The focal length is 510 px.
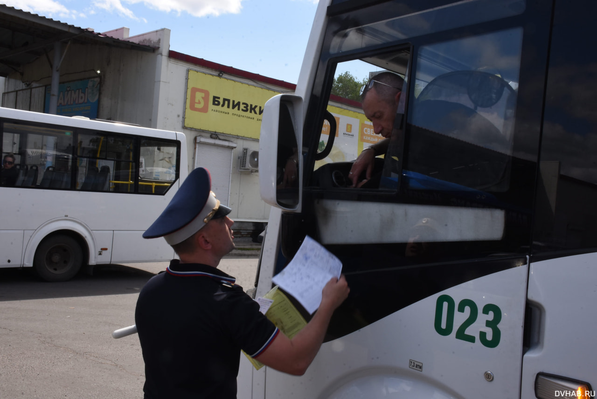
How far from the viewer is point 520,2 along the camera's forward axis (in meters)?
1.68

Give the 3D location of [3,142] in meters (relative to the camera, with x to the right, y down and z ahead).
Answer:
(-5.08, -0.98, 8.81)

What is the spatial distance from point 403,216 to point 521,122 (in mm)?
510

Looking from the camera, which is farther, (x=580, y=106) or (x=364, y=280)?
(x=364, y=280)

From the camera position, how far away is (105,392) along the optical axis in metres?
4.49

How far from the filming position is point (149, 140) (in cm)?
1034

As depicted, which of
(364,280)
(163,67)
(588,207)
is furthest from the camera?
(163,67)

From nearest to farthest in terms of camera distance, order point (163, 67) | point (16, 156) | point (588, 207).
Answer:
point (588, 207)
point (16, 156)
point (163, 67)

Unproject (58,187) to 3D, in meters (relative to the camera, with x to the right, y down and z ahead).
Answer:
(-4.34, -0.22, 9.24)

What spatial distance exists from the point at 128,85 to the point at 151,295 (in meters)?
15.3

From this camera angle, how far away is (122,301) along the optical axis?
808 centimetres

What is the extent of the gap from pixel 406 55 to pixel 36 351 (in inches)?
199

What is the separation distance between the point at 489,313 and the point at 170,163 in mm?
9622

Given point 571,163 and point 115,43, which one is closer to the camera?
point 571,163

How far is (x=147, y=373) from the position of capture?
6.45ft

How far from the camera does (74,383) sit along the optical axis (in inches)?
182

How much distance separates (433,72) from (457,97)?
0.14 meters

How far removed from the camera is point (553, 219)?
1525 mm

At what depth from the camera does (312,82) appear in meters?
2.37

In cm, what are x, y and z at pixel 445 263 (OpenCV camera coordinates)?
(50, 22, 174)

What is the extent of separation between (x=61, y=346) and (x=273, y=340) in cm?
476

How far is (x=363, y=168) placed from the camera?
2.40 m

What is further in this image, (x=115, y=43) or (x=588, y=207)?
(x=115, y=43)
